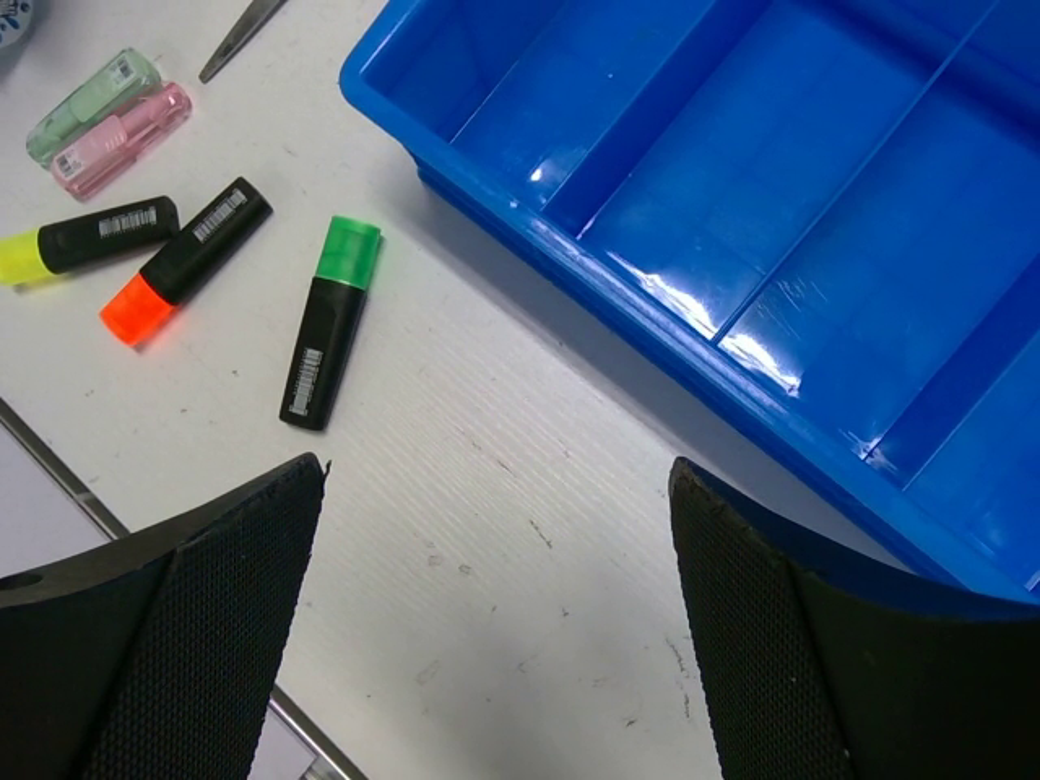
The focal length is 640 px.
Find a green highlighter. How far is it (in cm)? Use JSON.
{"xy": [342, 283], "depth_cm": 30.8}
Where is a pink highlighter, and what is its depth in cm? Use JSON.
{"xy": [91, 161], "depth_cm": 34.0}
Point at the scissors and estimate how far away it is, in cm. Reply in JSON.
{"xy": [225, 49], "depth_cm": 34.5}
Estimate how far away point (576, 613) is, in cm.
29.0
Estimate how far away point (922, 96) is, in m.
0.280
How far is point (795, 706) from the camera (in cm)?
8.2
